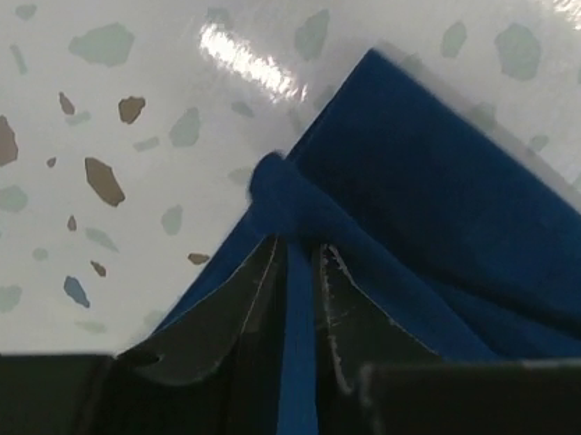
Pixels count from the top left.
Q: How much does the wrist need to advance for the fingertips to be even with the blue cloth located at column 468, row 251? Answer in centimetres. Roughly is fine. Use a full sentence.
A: For the fingertips to be even with the blue cloth located at column 468, row 251, the arm must advance 2 cm.
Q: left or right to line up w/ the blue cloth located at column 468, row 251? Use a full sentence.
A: Compared with the jaws, the blue cloth located at column 468, row 251 is off to the right.
